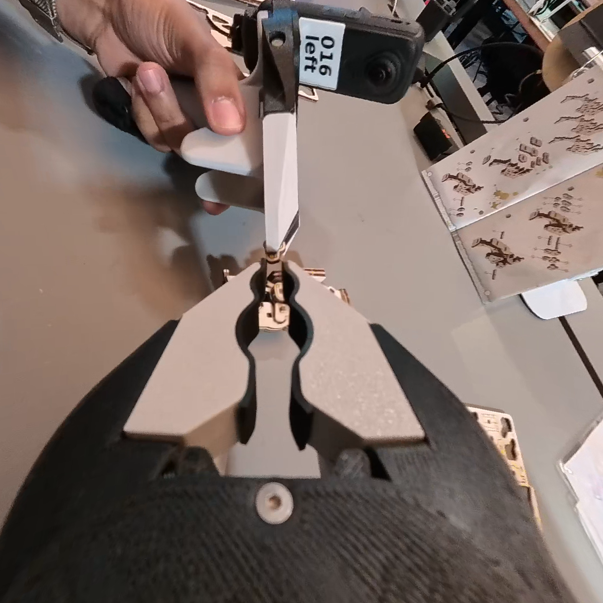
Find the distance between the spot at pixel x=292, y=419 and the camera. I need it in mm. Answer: 80 millimeters or so.
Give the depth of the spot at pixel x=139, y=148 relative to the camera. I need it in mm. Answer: Looks like 205 millimeters.
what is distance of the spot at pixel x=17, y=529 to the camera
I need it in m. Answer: That's 0.048 meters.
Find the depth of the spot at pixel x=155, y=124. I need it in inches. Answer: The depth is 6.9 inches.
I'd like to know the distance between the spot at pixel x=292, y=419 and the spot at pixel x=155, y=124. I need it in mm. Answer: Around 188 millimeters, point to point.
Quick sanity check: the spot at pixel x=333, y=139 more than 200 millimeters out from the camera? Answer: Yes.
